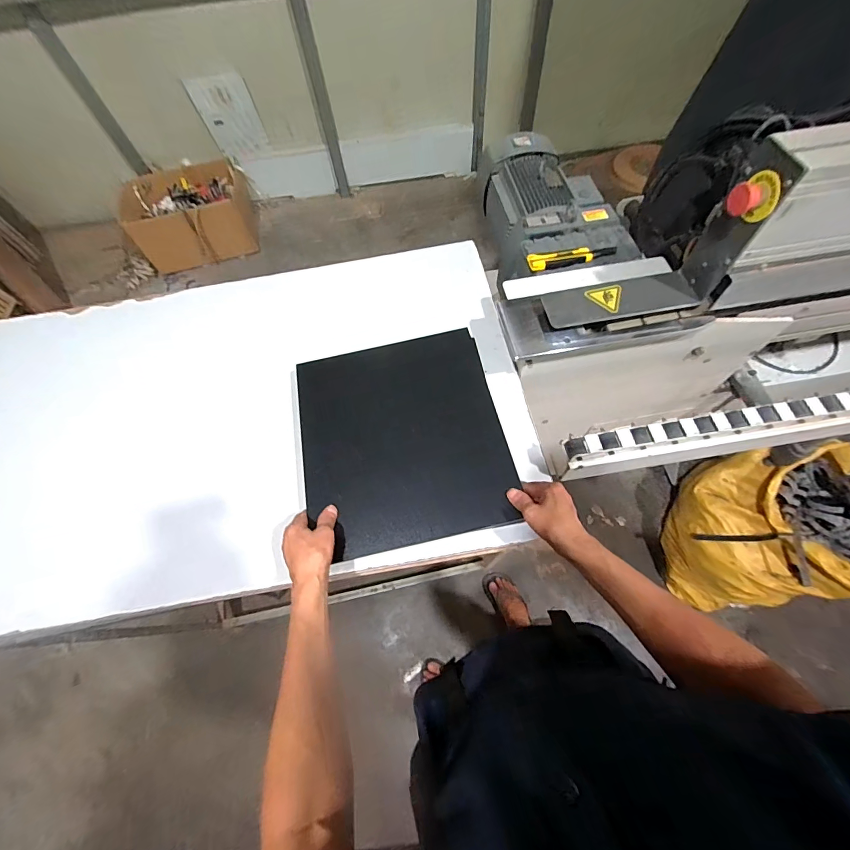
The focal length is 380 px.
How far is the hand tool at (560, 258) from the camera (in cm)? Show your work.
Opposite edges: (527, 264), (594, 256)
True span across the line of sight ≈ 13.6 cm
Span in the image = √((594 − 527)² + (264 − 256)²) = 67 px
Depth = focal length × true span / span in the image = 380 × 13.6 / 67 = 77.1 cm
